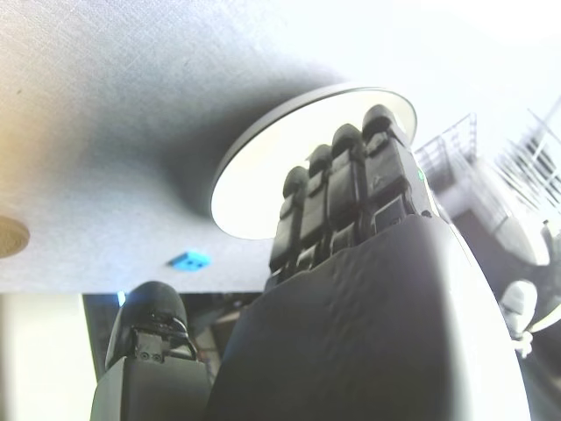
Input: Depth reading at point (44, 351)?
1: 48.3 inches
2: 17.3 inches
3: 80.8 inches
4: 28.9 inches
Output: 2: 17.3 inches
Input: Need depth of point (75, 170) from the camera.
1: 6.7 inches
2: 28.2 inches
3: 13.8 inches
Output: 1: 6.7 inches
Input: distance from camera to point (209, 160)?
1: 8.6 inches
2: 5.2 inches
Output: 1: 8.6 inches
